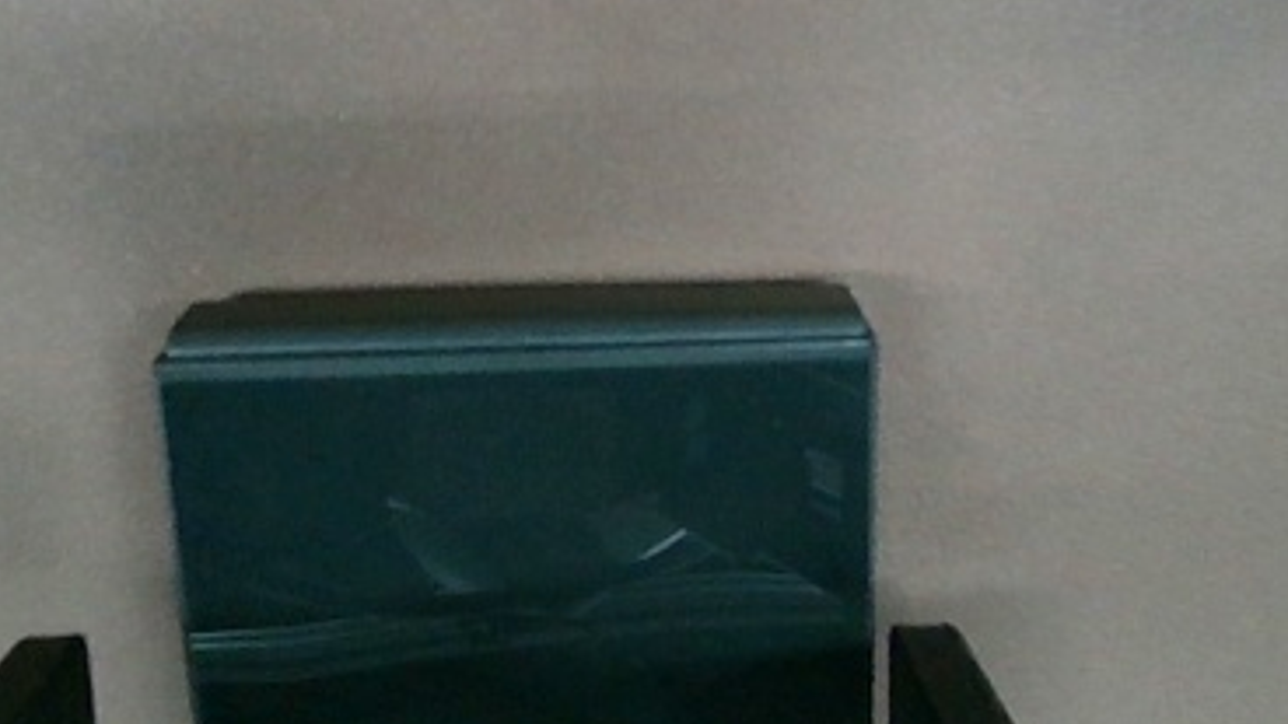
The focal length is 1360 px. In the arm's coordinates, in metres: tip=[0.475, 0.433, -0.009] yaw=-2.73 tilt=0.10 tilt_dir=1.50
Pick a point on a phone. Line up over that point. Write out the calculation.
Phone: at (519, 631)
Spot straight below the gripper: (492, 655)
Error right in the picture ≈ 0.005 m
Error up in the picture ≈ 0.015 m
Picture right, in the arm's axes = (cos(yaw), sin(yaw)) = (cos(-2.73), sin(-2.73)) = (-0.916, -0.400)
Picture up, in the arm's axes = (-sin(yaw), cos(yaw)) = (0.400, -0.916)
Move = error right · picture right + error up · picture up = 0.005 · (-0.916, -0.400) + 0.015 · (0.400, -0.916) = (0.001, -0.016) m
Target = tip + move = (0.475, 0.433) + (0.001, -0.016) = (0.476, 0.417) m
Distance to move = √(0.001² + (-0.016)²) = 0.016 m
Lined up before the move (within 0.02 m)? 0.016 < 0.02, so yes
